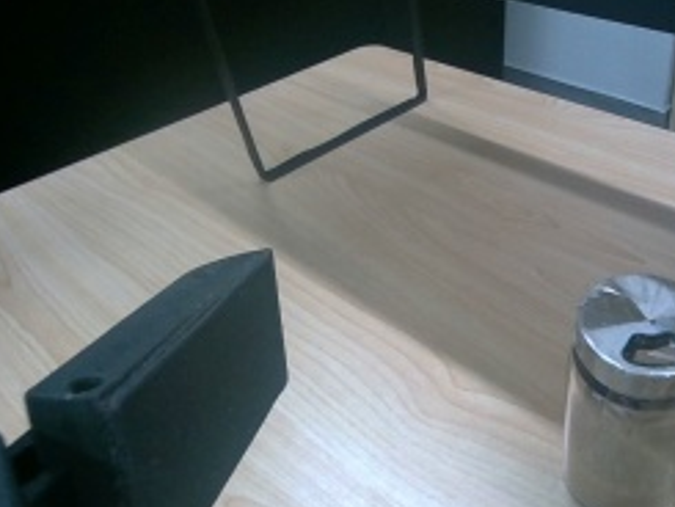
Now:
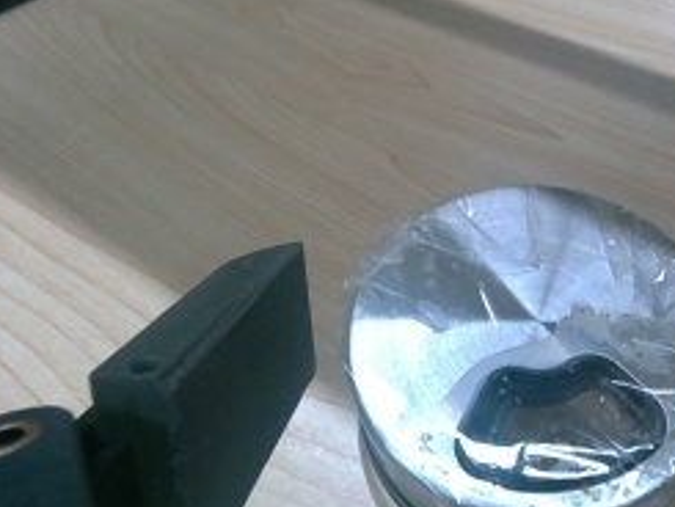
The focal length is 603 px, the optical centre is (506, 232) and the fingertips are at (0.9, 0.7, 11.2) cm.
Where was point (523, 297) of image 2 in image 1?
[643, 311]
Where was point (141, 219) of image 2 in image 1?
[390, 298]
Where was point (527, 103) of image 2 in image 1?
[621, 240]
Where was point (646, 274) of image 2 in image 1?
out of view
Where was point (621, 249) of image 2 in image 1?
out of view
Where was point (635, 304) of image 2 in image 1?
out of view
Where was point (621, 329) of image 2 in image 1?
out of view
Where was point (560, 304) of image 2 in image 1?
[656, 314]
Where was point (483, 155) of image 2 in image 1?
[595, 271]
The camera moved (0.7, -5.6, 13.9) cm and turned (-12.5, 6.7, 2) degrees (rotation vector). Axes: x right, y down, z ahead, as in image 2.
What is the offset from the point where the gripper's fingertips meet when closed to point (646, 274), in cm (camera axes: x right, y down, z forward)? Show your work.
In image 1: out of view, so can't triangulate
Depth ≈ 13.1 cm
Right of the camera = (x - centre x) * depth / focal length = (646 - 506) * 13.1 / 603 = 3.0 cm
Down from the camera = (y - centre y) * depth / focal length = (274 - 232) * 13.1 / 603 = 0.9 cm
From the fingertips = (right, down, depth) - fingertips = (3.0, 0.9, 13.1) - (0.9, 0.7, 11.2) = (2.1, 0.2, 1.9) cm
If I closed now, would that point be between the fingertips? no
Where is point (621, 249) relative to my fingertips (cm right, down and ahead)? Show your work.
In image 1: out of view, so can't triangulate
Depth ≈ 13.5 cm
Right of the camera = (x - centre x) * depth / focal length = (621 - 506) * 13.5 / 603 = 2.6 cm
Down from the camera = (y - centre y) * depth / focal length = (249 - 232) * 13.5 / 603 = 0.4 cm
From the fingertips = (right, down, depth) - fingertips = (2.6, 0.4, 13.5) - (0.9, 0.7, 11.2) = (1.7, -0.3, 2.3) cm
If I closed now, would that point be between the fingertips? no
